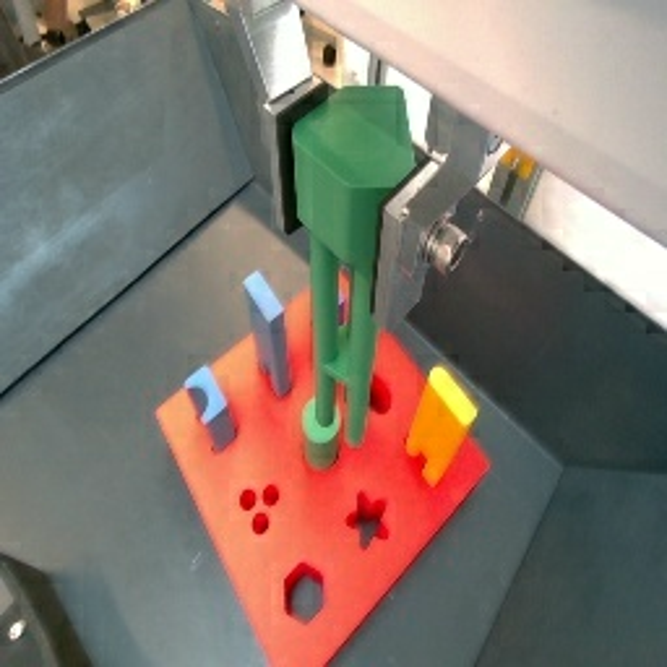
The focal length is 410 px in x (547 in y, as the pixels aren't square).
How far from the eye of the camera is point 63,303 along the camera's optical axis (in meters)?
0.479

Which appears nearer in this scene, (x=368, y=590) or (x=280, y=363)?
(x=368, y=590)

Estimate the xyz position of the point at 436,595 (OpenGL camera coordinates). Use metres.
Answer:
(0.102, -0.182, -0.374)

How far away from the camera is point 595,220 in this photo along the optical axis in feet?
1.628

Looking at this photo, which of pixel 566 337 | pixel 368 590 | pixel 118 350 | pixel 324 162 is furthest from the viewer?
pixel 118 350

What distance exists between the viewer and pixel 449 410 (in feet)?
0.966

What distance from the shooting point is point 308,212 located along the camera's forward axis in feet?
0.452

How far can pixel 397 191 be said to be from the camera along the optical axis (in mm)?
111

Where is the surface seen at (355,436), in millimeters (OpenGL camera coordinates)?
(16, -41, -217)

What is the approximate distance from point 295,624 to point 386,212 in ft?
0.954

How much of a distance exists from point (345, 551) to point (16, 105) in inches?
19.60

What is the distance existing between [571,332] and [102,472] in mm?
467

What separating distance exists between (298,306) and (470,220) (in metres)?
0.189

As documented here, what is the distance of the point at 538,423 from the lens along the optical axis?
0.427 m

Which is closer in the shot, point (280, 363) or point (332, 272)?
point (332, 272)

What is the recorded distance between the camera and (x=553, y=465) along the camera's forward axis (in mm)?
427

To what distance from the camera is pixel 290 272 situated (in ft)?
1.746

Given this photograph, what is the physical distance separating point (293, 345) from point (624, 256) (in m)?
0.409

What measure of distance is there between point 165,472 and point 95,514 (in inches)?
2.80

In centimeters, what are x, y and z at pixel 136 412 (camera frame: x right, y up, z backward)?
(-20.9, -6.6, -44.7)

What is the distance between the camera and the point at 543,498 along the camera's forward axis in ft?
1.350

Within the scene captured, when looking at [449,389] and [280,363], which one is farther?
[280,363]

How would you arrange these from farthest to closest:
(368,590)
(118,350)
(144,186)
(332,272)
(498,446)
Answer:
(144,186) > (118,350) > (498,446) > (368,590) > (332,272)
